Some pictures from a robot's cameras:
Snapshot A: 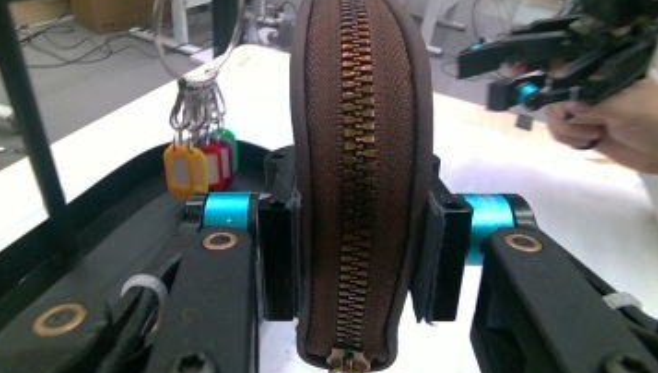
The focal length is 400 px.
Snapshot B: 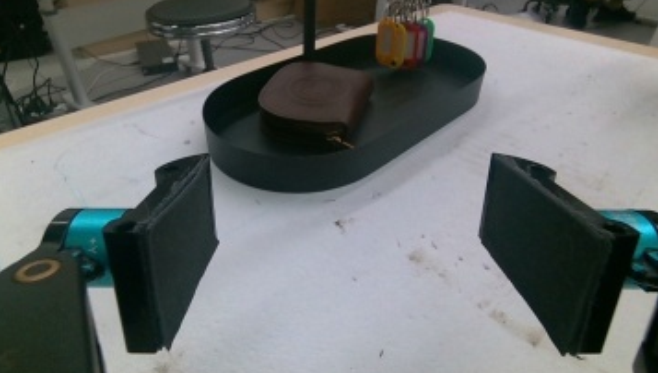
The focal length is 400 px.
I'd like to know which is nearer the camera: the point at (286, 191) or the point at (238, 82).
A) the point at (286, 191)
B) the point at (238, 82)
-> A) the point at (286, 191)
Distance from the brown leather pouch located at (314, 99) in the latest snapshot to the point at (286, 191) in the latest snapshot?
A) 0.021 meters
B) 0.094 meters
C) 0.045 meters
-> B) 0.094 meters
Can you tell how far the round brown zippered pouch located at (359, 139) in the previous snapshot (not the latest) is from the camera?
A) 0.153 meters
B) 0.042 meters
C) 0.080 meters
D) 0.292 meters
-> C) 0.080 meters
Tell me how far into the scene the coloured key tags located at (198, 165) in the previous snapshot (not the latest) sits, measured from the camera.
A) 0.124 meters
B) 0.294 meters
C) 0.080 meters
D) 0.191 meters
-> B) 0.294 meters
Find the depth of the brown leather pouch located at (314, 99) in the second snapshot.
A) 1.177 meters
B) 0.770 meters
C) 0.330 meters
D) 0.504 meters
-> C) 0.330 meters
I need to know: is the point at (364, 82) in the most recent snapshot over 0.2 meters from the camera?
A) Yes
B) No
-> A) Yes
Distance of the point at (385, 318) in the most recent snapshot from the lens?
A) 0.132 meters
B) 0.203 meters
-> B) 0.203 meters
